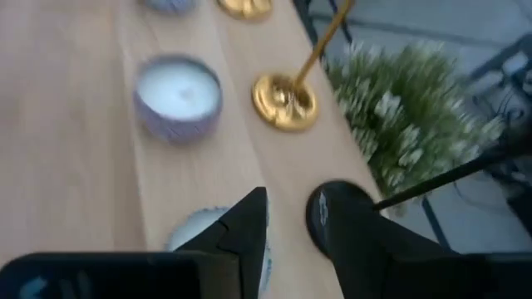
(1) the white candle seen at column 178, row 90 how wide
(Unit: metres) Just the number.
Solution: 0.055
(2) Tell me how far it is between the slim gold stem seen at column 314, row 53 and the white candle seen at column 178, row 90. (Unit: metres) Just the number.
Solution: 0.112
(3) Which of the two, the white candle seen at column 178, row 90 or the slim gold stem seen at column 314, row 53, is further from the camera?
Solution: slim gold stem
